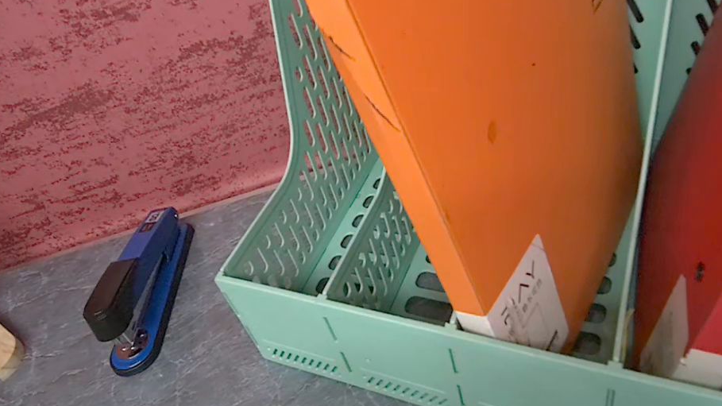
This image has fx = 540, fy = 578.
1. Please tell me how long the blue stapler is. Use m. No need to be exact. Tell me briefly.
0.14 m.
2. the blue stapler, width
Use m. No need to be exact. Tell me briefly.
Just about 0.06 m.
